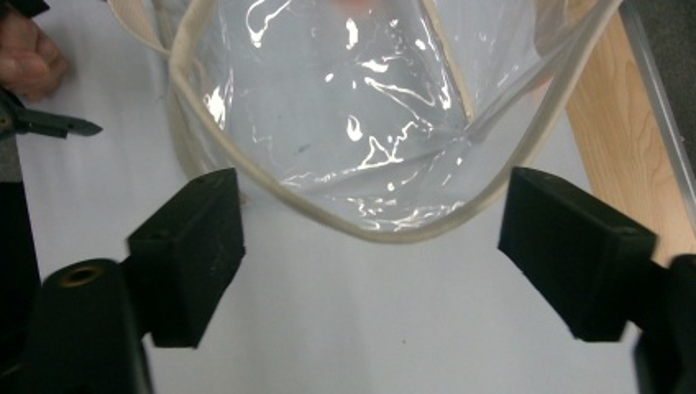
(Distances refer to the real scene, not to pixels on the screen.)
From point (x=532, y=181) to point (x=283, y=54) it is 0.290 meters.
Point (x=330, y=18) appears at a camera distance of 0.331 meters.
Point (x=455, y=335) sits 0.308 meters from the camera.
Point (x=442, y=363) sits 0.305 meters from the camera.
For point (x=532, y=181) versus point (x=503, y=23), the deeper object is point (x=503, y=23).
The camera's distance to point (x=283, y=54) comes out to 0.327 meters.
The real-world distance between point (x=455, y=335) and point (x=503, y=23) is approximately 0.287 meters.
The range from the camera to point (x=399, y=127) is 0.322 meters.
